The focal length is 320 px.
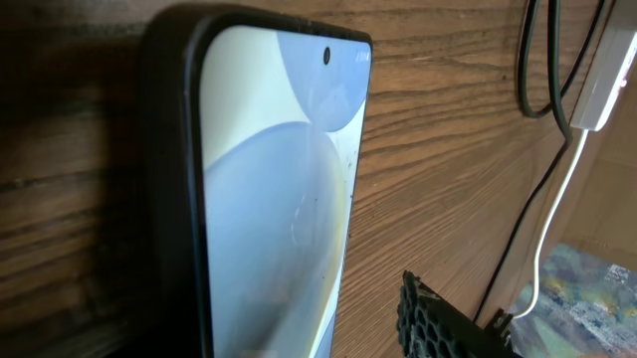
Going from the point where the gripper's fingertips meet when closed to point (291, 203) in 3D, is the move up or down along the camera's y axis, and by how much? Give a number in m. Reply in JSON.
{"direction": "up", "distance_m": 0.028}

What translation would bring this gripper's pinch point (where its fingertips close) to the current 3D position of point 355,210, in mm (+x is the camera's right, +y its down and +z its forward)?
(15, -21, 34)

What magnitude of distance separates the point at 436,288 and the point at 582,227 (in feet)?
2.307

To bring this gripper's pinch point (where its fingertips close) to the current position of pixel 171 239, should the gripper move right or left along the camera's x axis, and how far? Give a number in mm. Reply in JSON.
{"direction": "left", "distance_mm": 30}

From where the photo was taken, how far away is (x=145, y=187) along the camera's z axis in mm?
70

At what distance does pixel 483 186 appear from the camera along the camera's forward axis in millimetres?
228

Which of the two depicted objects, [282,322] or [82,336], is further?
[282,322]

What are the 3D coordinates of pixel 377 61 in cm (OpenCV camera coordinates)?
(1.9, -4.0, 10.8)

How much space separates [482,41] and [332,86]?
111mm

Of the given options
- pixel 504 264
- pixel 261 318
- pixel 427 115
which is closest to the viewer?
pixel 261 318

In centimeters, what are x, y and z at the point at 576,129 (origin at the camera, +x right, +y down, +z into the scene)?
(30.2, -5.9, 37.6)

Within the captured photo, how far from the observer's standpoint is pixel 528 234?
0.416 m

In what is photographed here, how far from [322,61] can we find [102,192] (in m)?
0.055

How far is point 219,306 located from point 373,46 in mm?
88

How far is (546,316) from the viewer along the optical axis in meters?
0.831

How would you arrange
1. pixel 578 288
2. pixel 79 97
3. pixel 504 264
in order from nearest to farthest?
pixel 79 97
pixel 504 264
pixel 578 288

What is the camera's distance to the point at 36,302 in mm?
64

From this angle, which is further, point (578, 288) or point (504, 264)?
point (578, 288)

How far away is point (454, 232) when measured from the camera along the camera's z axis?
22.0cm

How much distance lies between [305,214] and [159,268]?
1.49 inches

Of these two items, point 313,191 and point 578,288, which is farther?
point 578,288

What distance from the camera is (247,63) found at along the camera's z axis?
58 millimetres

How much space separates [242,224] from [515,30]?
0.185m

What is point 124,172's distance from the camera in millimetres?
67

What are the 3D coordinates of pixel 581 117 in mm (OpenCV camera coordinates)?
(288, -68, 352)

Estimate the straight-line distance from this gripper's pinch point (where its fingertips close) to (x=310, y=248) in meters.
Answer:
0.014

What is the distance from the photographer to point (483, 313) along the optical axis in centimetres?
39.7
